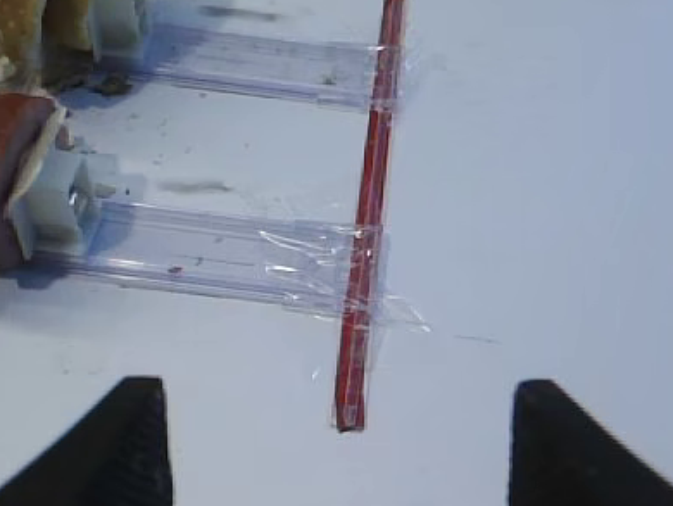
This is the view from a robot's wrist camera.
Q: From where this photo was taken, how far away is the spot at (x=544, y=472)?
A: It's about 93 mm away.
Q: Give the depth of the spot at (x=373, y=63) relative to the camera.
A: The spot at (x=373, y=63) sits about 403 mm away.
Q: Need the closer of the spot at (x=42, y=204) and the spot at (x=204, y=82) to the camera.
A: It's the spot at (x=42, y=204).
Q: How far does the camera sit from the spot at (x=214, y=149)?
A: 368 mm, roughly.
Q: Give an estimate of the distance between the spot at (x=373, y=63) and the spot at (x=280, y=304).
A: About 141 mm apart.
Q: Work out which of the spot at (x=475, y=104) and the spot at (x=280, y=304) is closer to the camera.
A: The spot at (x=280, y=304) sits closer.
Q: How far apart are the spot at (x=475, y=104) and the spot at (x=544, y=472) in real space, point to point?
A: They're about 315 mm apart.
